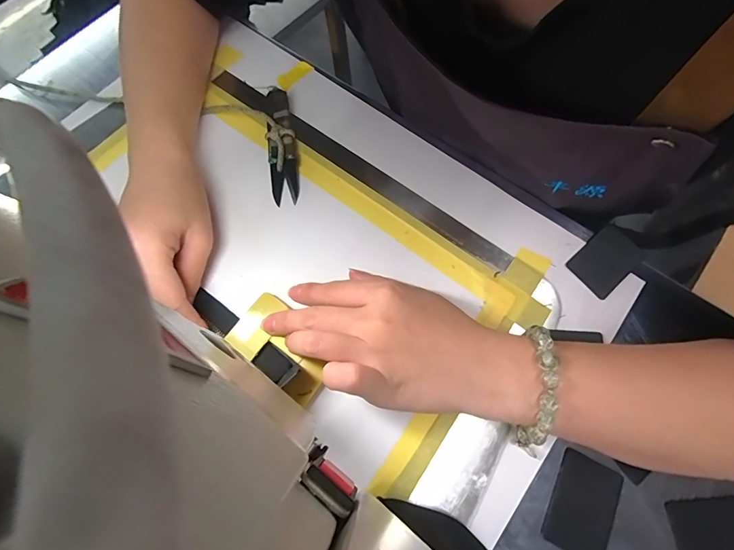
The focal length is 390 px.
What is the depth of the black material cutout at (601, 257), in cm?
28.6
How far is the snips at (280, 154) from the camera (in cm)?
32.4
